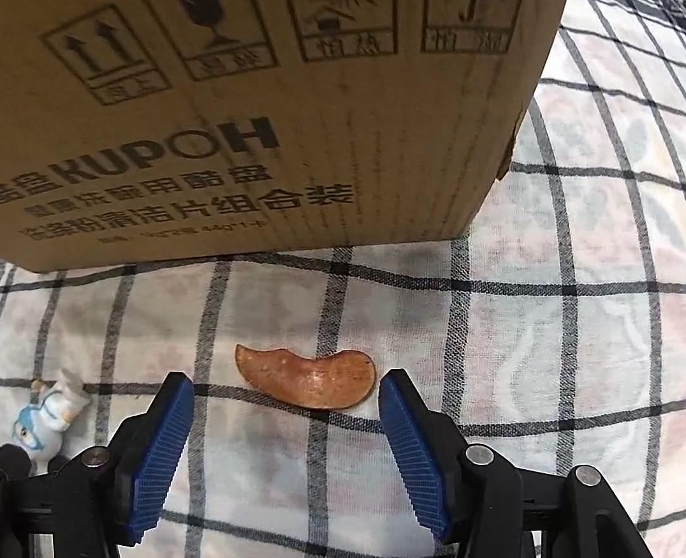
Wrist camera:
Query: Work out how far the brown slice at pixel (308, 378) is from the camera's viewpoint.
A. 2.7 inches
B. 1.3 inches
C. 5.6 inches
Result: C. 5.6 inches
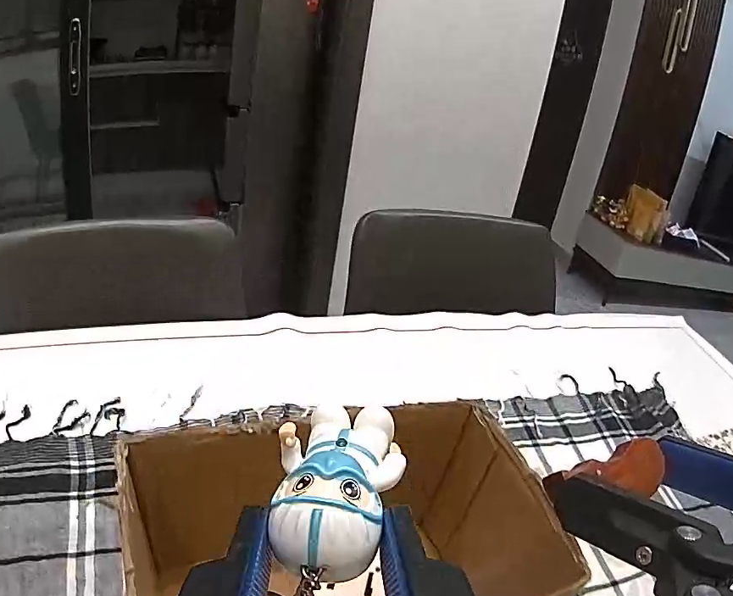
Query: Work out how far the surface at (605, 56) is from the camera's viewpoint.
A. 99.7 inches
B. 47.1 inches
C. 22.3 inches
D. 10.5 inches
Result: A. 99.7 inches
